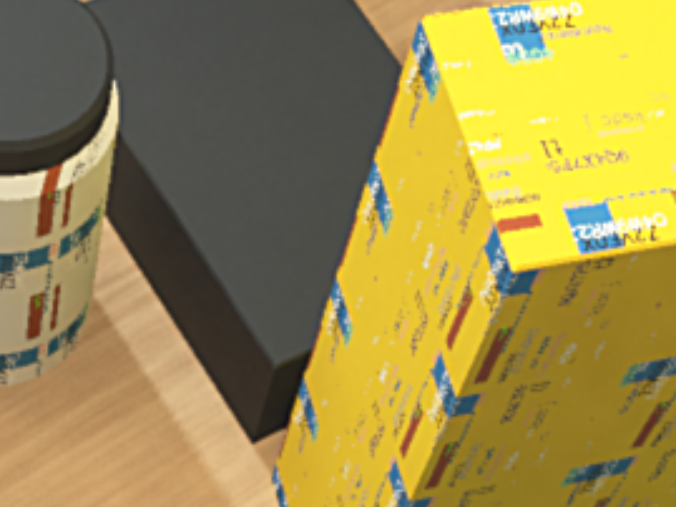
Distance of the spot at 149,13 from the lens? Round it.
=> approximately 27 inches
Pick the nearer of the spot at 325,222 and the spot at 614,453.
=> the spot at 614,453
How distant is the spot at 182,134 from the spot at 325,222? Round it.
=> approximately 2 inches
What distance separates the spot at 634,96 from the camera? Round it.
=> approximately 19 inches
